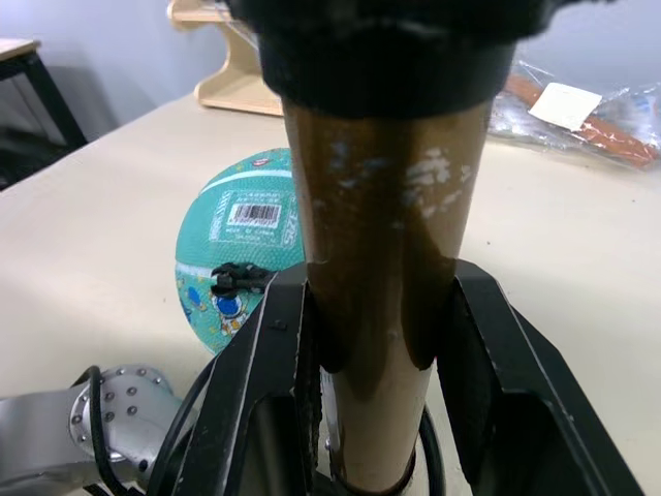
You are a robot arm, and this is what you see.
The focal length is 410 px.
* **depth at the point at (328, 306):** 7.0 centimeters.
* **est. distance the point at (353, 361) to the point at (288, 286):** 1.9 centimeters.
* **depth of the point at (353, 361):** 7.6 centimeters.
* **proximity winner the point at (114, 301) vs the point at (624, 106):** The point at (114, 301).
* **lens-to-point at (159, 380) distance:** 25.5 centimeters.
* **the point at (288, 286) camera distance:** 7.3 centimeters.
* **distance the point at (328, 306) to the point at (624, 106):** 57.1 centimeters.
